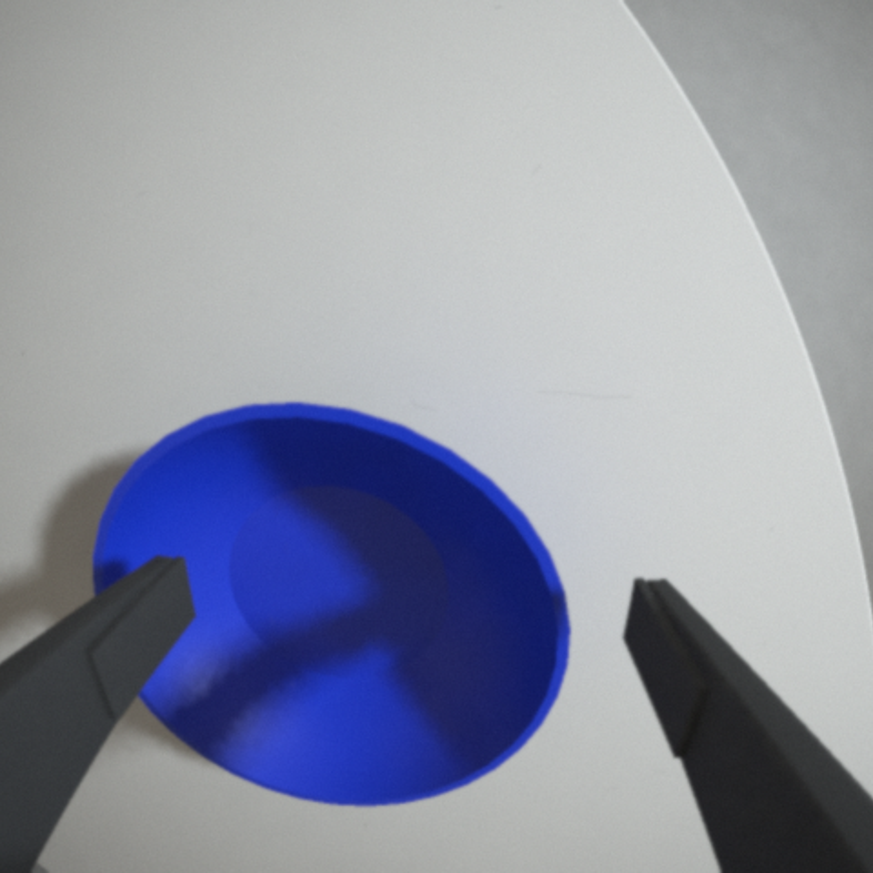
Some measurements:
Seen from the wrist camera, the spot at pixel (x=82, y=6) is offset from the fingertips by 105 millimeters to the left.
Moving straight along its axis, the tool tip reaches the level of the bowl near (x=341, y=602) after 40 millimeters.
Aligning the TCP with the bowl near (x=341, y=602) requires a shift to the left.
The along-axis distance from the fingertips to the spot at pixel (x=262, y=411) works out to 9 millimeters.
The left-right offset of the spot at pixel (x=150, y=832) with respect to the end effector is 144 millimeters to the left.
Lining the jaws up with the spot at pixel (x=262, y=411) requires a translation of 28 millimeters to the left and 37 millimeters up.
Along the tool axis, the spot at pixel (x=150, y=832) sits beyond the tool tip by 43 millimeters.
